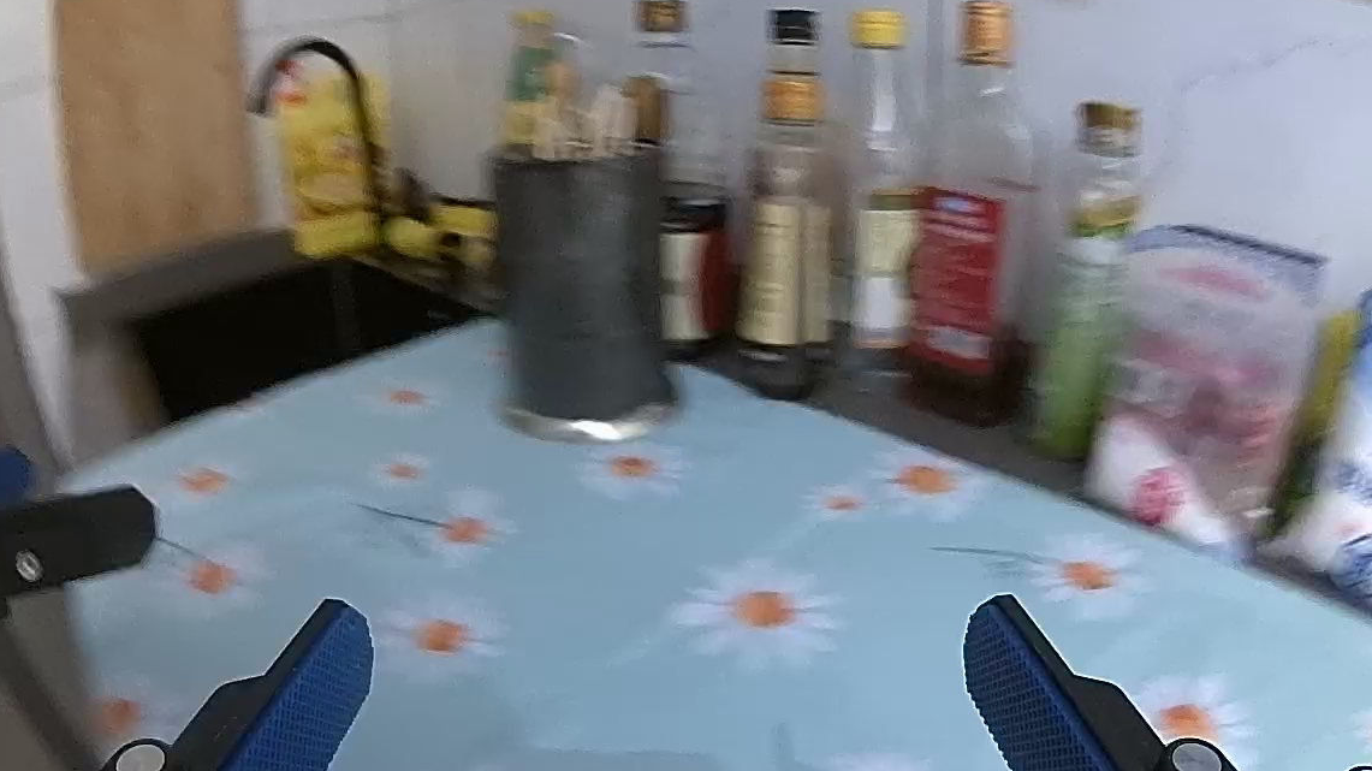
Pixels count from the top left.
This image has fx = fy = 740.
Not the length, the width: how wide is the dark cylindrical utensil holder, in inches?
3.6 in
As seen in the photo, which lies farther from the camera: the dark cylindrical utensil holder or the cutting board?
The cutting board
Tell me the distance between the dark cylindrical utensil holder at (576, 225) and the cutting board at (155, 149). In inches, please.
27.7 in
